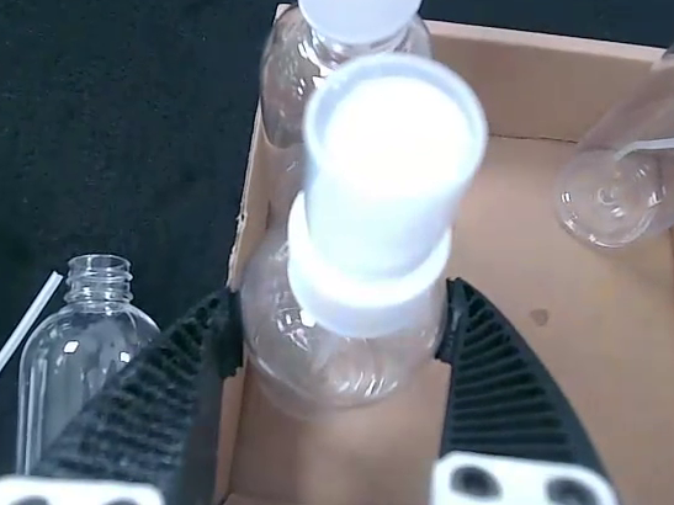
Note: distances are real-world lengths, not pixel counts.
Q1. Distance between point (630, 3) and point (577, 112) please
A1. About 8.2 cm

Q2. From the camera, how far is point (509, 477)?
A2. About 7.9 cm

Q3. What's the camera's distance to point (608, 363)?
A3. About 21.8 cm

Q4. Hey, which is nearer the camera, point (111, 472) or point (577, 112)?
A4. Point (111, 472)

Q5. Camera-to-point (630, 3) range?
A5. About 26.7 cm

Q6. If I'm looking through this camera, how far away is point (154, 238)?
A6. About 22.0 cm

